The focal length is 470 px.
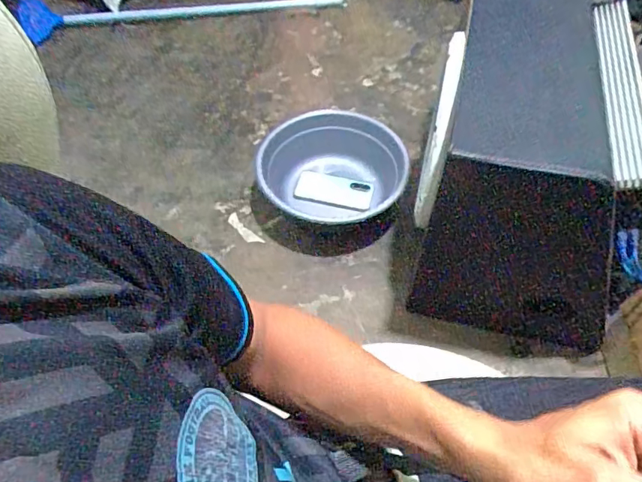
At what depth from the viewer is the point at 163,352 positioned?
0.238 meters

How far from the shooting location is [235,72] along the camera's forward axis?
1.355m

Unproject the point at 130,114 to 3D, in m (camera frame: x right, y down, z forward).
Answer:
(-0.512, -0.339, 1.262)

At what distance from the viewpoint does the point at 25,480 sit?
0.165 metres

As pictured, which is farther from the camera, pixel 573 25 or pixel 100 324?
pixel 573 25

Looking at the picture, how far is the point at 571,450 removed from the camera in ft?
0.737

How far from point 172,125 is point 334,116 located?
476mm

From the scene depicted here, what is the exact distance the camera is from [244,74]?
1.340 m

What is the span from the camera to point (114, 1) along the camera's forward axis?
1.536 m

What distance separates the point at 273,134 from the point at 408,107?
0.388m

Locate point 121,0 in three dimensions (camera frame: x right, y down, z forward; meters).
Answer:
(-0.656, -0.789, 1.545)

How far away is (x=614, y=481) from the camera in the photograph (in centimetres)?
21.1

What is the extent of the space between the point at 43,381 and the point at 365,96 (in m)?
1.190

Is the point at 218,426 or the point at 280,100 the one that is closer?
the point at 218,426

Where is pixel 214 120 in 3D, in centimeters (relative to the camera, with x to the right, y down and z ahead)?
(-27.8, -31.5, 123.1)

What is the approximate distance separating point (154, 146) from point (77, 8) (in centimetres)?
73.5

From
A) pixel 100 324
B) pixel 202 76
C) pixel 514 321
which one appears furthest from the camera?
pixel 202 76

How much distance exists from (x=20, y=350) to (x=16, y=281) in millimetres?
31

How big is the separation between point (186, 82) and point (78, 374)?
1.370 meters

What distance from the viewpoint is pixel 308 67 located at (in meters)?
1.380

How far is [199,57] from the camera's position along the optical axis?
149.7 cm

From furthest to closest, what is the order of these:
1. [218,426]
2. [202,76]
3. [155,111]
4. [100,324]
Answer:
1. [202,76]
2. [155,111]
3. [218,426]
4. [100,324]

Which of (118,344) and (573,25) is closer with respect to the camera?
(118,344)
